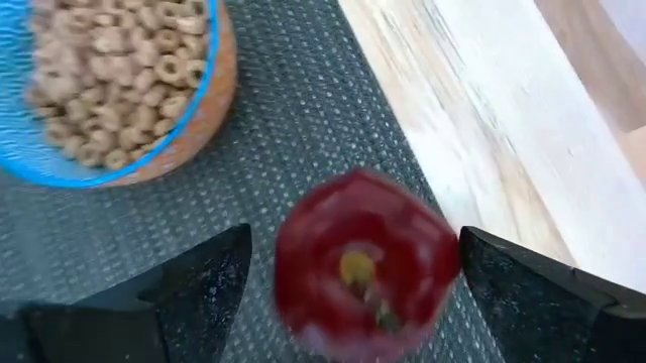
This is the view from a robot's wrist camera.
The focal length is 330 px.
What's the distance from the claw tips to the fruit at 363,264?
Roughly 0.013 meters
